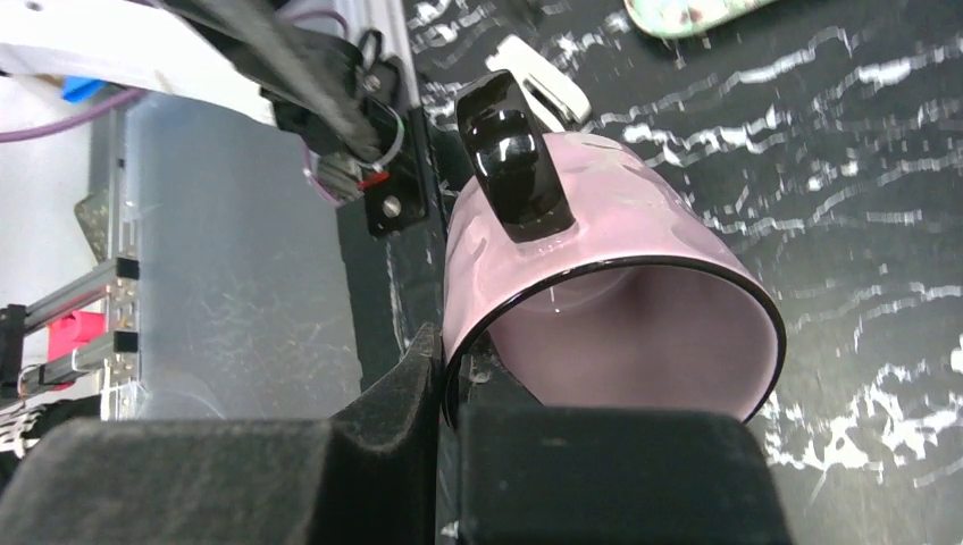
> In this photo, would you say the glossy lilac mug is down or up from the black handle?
Down.
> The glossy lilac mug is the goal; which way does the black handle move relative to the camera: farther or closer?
Farther.
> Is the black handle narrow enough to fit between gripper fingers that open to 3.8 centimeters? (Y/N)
Y.
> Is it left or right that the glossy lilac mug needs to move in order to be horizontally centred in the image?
Left.
